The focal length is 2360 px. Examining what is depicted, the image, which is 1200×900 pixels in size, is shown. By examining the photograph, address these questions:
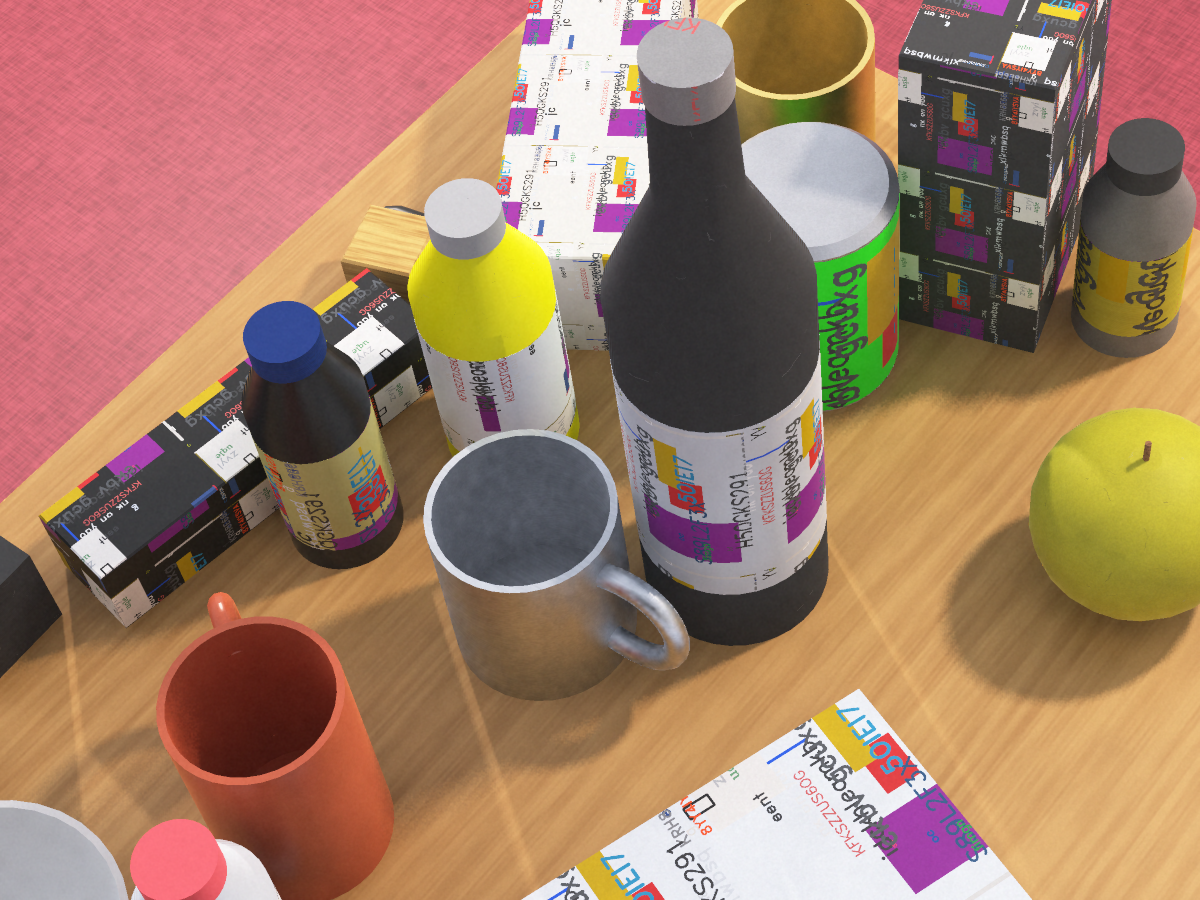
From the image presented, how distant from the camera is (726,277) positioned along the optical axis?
2.580ft

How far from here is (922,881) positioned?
0.869 meters

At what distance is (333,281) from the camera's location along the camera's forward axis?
1.087 metres

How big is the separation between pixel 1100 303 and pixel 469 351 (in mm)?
270

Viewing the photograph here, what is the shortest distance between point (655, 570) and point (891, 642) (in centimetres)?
10.0

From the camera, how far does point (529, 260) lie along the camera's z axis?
3.057 feet

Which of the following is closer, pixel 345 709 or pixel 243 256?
pixel 345 709

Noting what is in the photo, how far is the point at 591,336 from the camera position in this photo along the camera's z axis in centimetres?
104.0

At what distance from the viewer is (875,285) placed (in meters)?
0.959

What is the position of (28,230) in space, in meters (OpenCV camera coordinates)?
(-0.490, -0.188, 2.026)

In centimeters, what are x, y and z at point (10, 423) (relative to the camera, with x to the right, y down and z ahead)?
(-47.6, -2.1, 190.8)

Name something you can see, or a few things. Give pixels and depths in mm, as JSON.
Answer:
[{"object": "mug", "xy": [261, 725], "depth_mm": 921}]

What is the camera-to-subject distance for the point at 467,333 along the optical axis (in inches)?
36.53

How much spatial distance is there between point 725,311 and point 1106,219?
0.237 m

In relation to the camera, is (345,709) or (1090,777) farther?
(1090,777)

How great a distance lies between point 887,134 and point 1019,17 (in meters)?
0.196

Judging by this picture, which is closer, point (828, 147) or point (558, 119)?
point (828, 147)

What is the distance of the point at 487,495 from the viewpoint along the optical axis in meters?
0.949
